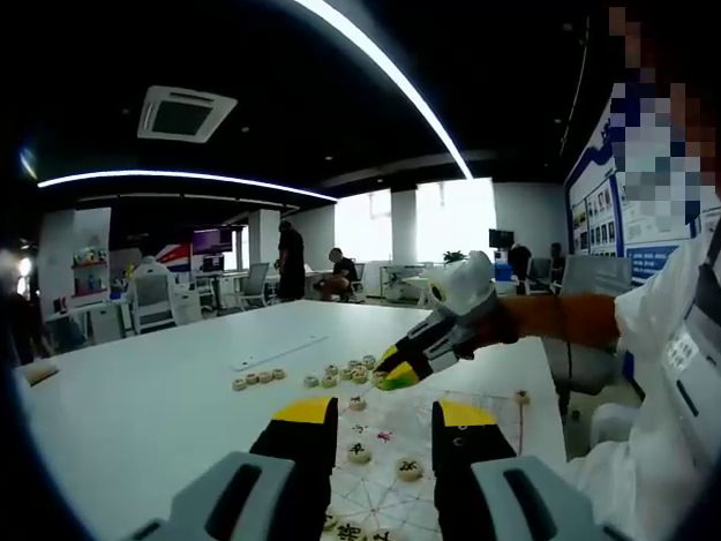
the spot at 494,150 distance from lens - 3.24 m
the spot at 376,177 distance from lens - 4.87 m
the spot at 257,374 distance from lens - 0.41 m
